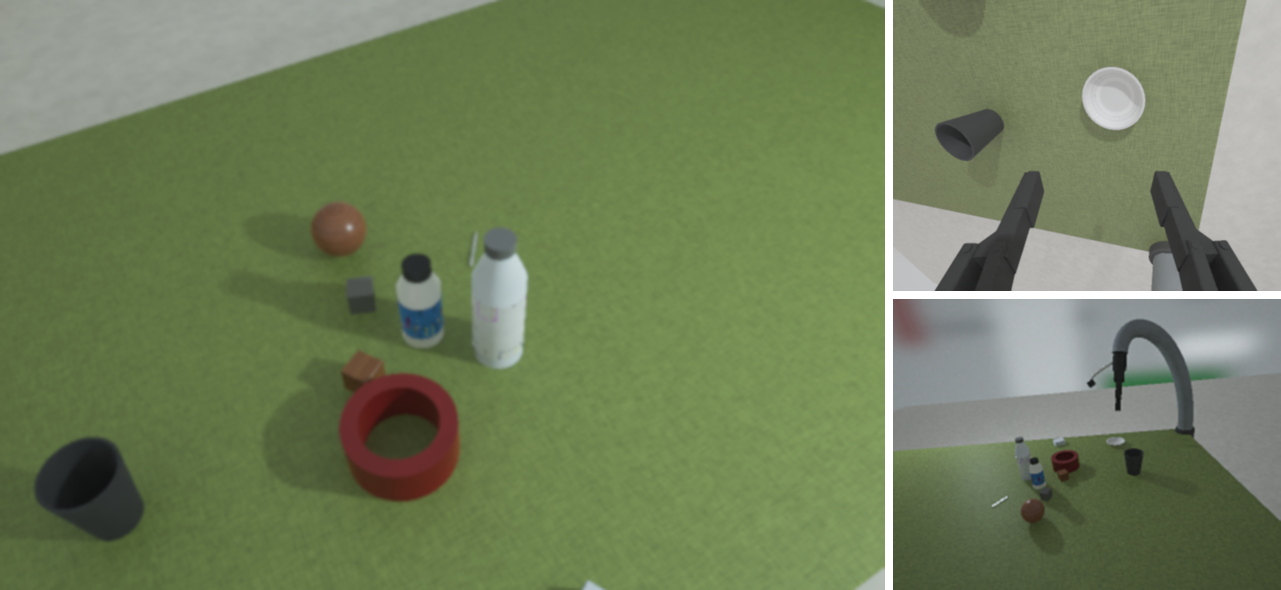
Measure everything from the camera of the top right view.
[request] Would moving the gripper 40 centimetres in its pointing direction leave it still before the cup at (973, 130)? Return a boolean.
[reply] false
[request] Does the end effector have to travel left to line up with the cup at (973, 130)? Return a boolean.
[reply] true
